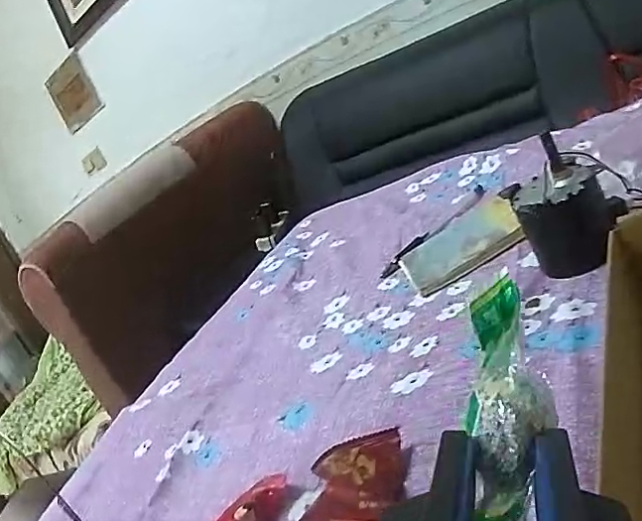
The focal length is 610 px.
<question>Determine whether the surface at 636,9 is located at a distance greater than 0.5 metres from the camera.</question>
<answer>Yes</answer>
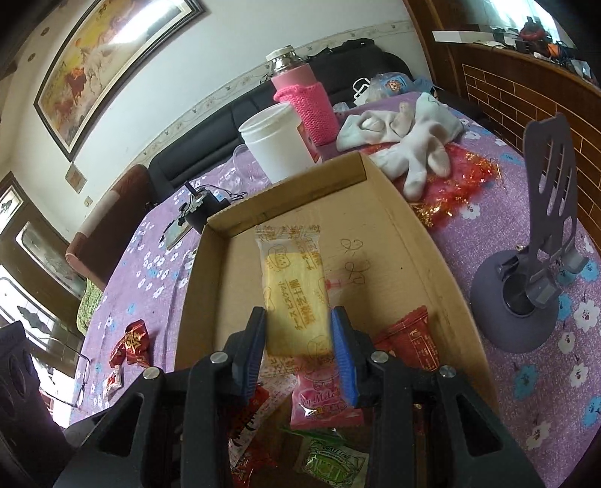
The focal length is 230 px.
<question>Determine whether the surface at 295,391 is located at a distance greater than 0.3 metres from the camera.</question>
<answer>No</answer>
